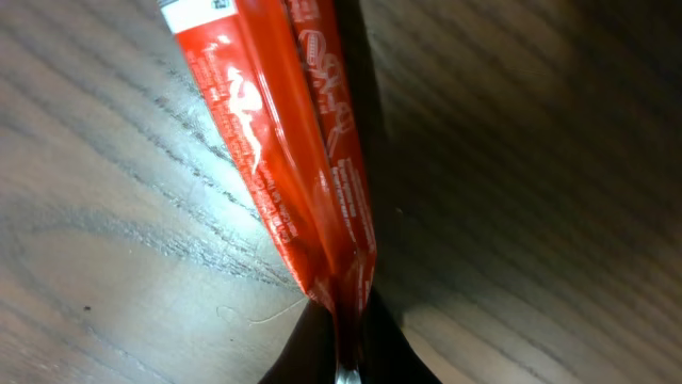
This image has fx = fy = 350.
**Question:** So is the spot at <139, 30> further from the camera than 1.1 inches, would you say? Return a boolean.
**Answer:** true

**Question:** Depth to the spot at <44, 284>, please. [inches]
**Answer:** It's about 4.4 inches away.

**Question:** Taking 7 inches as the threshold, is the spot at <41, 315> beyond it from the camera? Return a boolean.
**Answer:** false

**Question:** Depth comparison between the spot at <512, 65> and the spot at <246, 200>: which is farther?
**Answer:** The spot at <246, 200>, it's more distant.

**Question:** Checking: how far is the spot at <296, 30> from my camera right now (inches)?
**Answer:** Its depth is about 2.5 inches.

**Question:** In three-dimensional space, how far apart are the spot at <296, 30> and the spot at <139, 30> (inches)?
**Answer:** It comes to 1.4 inches.

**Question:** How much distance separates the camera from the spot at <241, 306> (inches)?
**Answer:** Close to 4.1 inches.

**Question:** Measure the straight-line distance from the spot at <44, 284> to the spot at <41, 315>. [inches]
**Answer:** Close to 0.7 inches.

